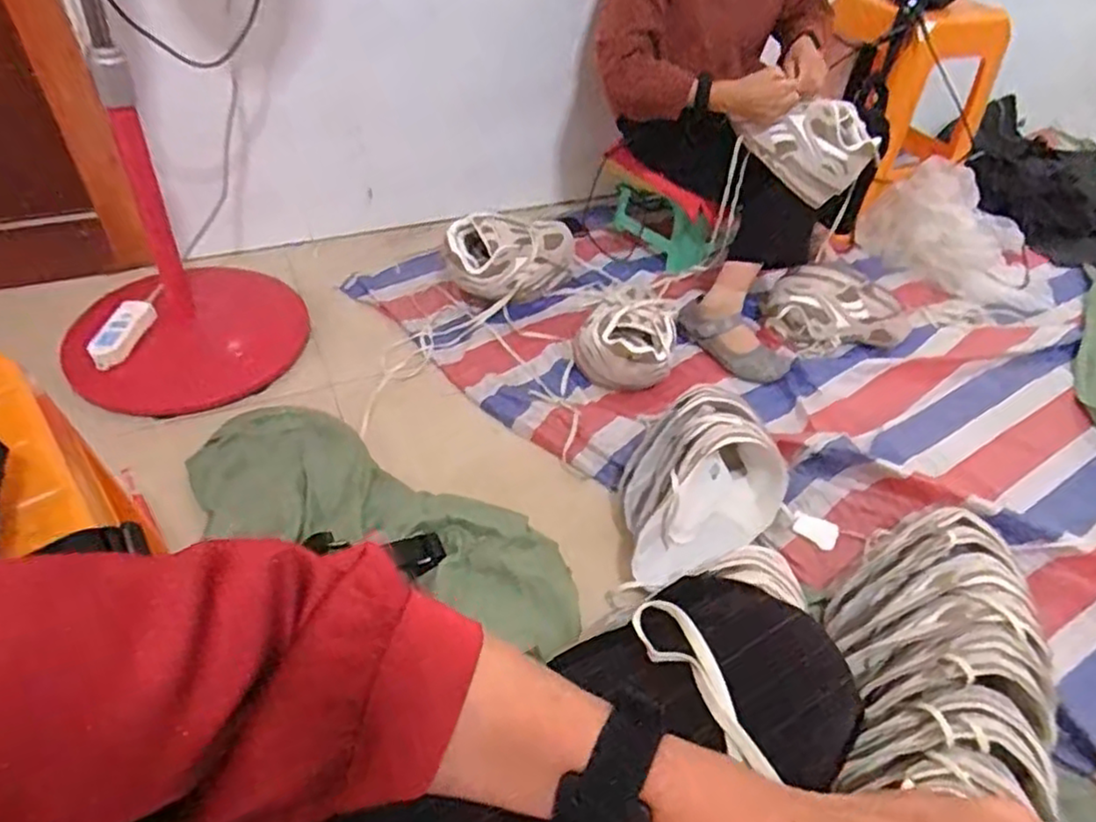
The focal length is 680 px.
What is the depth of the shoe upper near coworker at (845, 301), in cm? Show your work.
Edges: (764, 324), (902, 307)
True size ≈ 26.7 cm
Apparent size = √((902 − 764)² + (324 − 307)²) = 139 px
Depth = focal length × true size ÷ apparent size = 680 × 26.7 ÷ 139 = 130.6 cm
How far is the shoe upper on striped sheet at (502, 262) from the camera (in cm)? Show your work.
Edges: (443, 255), (575, 255)
True size ≈ 27.1 cm
Apparent size = 575 − 443 = 132 px
Depth = focal length × true size ÷ apparent size = 680 × 27.1 ÷ 132 = 139.6 cm
